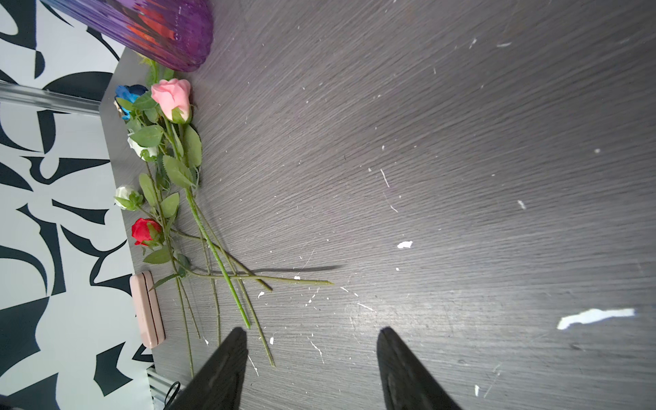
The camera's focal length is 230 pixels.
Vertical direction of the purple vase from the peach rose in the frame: up
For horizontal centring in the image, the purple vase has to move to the right.
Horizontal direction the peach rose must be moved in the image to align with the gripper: right.
